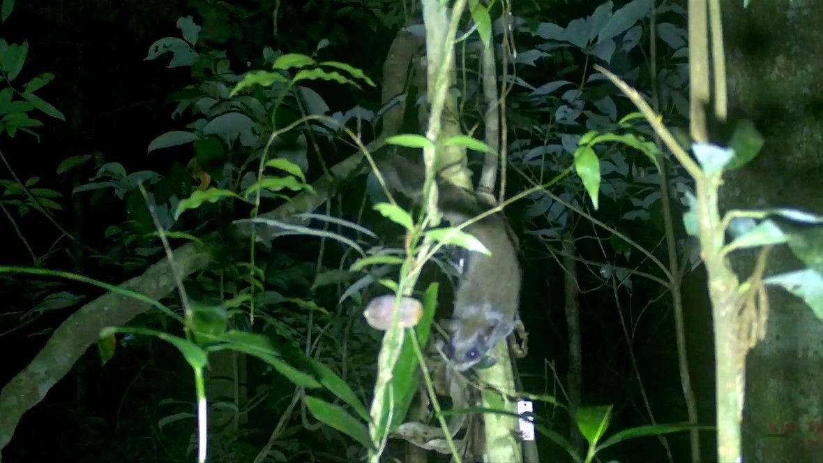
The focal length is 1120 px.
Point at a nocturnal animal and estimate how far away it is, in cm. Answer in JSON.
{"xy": [478, 269], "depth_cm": 163.8}
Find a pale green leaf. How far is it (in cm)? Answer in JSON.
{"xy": [339, 420], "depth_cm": 137.9}
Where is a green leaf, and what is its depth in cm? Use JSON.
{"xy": [410, 358], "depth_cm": 137.4}
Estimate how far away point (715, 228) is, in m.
1.055
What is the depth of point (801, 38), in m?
1.721
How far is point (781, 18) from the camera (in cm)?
174.4
